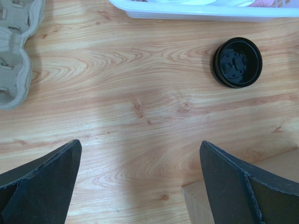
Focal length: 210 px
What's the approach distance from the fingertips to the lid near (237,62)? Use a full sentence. In the pointing direction, the distance still to close between the jaws and the lid near (237,62) is 25.2 centimeters.
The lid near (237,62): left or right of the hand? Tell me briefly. Measured against the claw, the lid near (237,62) lies right.
